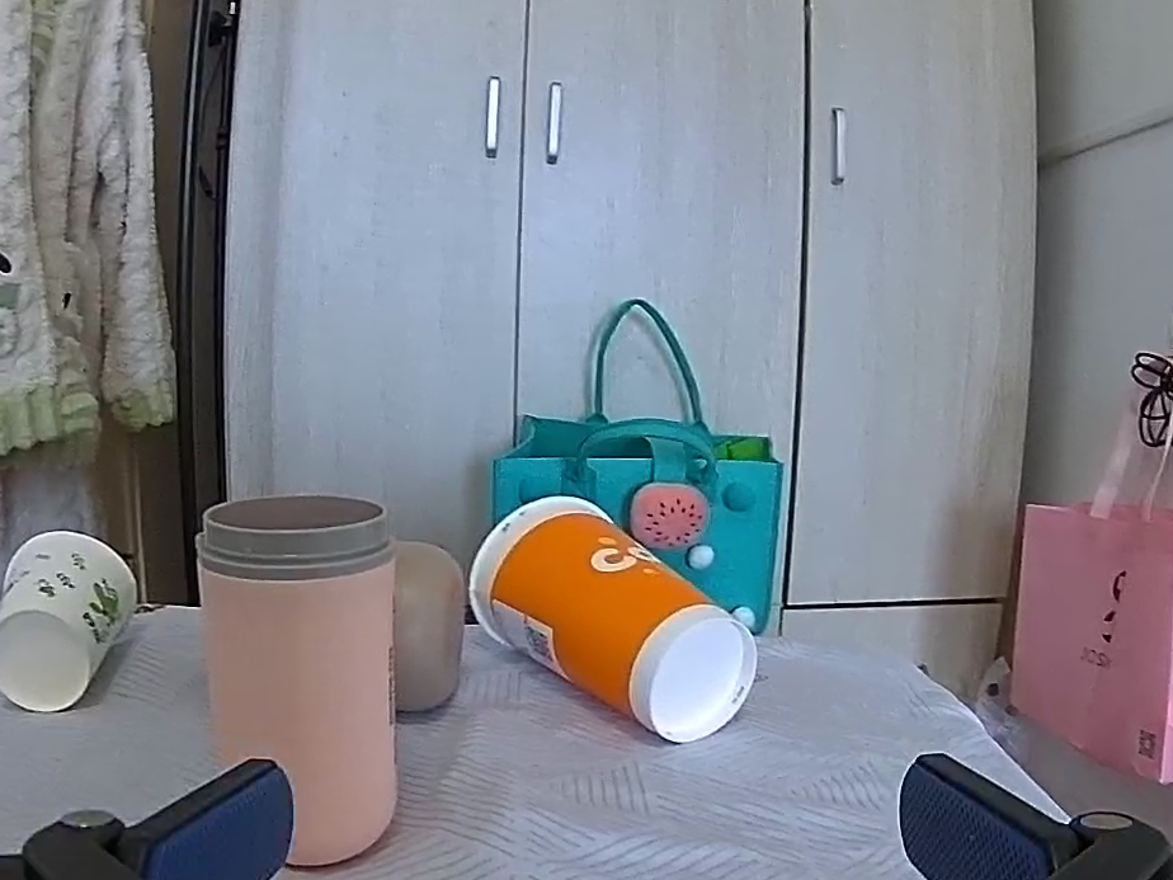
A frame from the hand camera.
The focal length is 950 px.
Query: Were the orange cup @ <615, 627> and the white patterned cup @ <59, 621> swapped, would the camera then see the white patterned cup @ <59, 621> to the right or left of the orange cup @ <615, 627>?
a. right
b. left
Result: a
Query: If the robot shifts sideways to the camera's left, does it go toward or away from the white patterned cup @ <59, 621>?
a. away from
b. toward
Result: b
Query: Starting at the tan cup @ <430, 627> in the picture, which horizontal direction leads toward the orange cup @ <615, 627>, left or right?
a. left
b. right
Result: b
